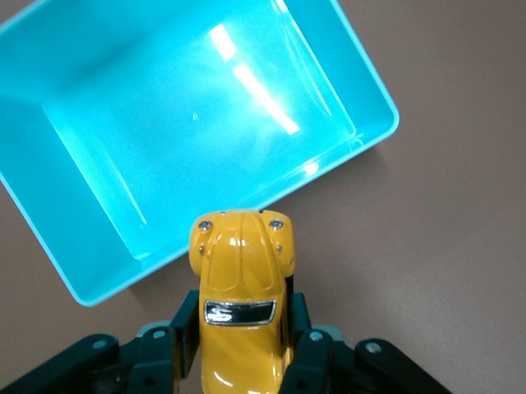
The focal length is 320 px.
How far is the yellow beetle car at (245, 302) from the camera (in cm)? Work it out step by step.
Physical size ≈ 3.8 cm
Edges: (199, 302), (287, 302)
Apparent size = 287 - 199 = 88 px
Depth = focal length * physical size / apparent size = 320 * 3.8 / 88 = 13.8 cm
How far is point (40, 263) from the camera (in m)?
0.393
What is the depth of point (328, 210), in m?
0.363
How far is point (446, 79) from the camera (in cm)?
34.0
